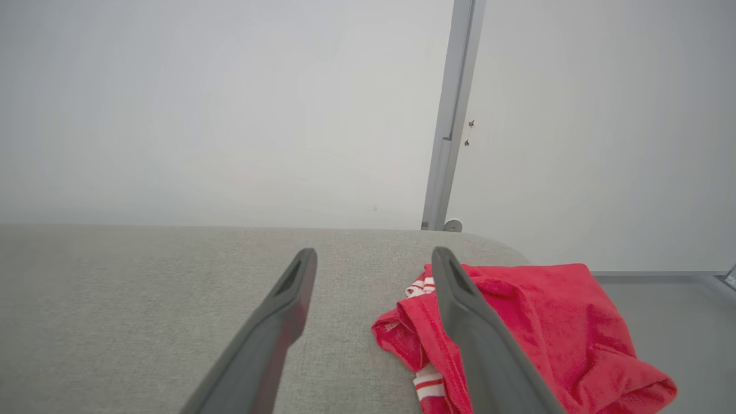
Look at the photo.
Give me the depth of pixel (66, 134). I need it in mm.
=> 488
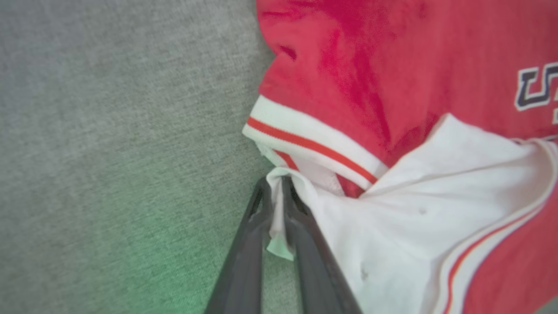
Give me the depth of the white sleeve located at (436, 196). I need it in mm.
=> 111
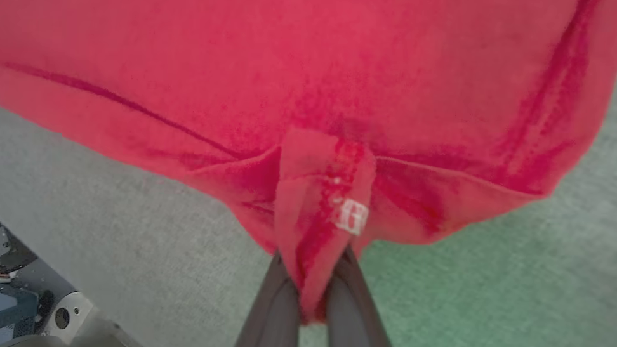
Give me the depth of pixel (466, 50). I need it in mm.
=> 105
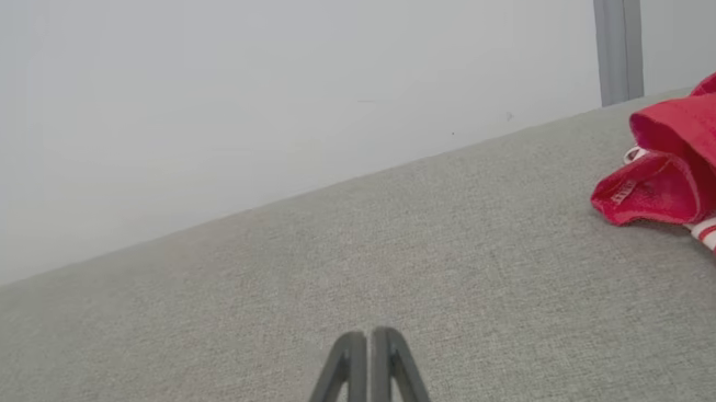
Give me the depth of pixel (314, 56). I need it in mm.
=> 622
